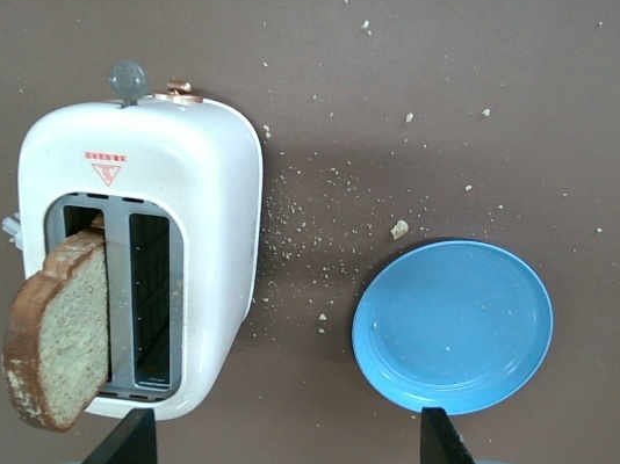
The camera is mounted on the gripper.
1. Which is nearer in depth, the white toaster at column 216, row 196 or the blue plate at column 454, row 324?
The white toaster.
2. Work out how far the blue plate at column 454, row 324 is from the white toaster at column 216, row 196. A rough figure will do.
Approximately 0.30 m.
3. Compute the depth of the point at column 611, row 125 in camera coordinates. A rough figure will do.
Approximately 0.40 m.
